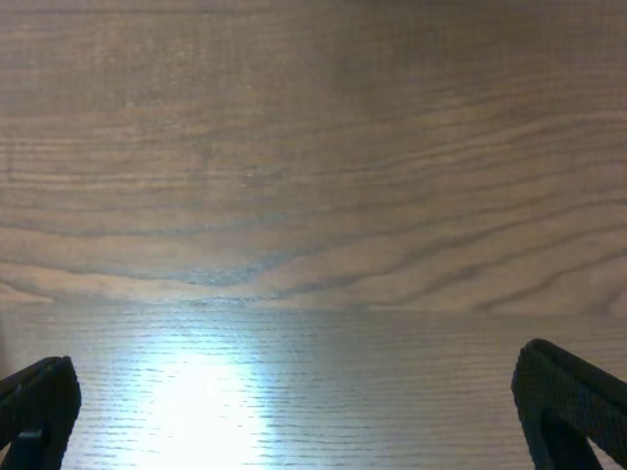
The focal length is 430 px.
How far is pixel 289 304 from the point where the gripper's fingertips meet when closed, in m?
0.182

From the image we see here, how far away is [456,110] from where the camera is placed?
26.5cm

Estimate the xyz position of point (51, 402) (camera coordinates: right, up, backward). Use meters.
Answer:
(-0.053, -0.034, -0.081)

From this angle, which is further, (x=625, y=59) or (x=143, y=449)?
(x=143, y=449)

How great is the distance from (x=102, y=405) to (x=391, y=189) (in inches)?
9.66

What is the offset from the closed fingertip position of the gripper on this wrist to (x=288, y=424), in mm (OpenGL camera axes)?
(-10, -92, -187)

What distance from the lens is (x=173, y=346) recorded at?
0.280 metres

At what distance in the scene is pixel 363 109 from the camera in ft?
0.876

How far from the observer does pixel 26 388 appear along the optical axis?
0.073 metres

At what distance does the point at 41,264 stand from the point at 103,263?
4.6 cm

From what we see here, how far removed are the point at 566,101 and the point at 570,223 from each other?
2.90 inches

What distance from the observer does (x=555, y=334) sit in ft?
0.892

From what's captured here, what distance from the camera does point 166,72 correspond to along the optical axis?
0.269 metres

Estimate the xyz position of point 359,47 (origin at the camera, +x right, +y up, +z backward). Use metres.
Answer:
(0.028, 0.116, -0.265)

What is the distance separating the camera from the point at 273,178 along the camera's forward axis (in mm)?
271

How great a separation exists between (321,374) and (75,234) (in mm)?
192

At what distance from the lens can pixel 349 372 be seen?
0.278m

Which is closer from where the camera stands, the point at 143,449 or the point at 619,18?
the point at 619,18

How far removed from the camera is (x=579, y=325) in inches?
10.67

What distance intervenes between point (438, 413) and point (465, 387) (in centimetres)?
2.4

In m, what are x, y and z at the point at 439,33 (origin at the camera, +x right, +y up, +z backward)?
(0.076, 0.123, -0.263)

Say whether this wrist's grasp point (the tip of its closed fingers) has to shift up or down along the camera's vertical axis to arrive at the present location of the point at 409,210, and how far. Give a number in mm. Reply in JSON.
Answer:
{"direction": "up", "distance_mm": 50}

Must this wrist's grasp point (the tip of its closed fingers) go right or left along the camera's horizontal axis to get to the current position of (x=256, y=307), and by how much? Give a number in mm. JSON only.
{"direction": "left", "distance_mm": 30}

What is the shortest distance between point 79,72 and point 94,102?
0.023 m
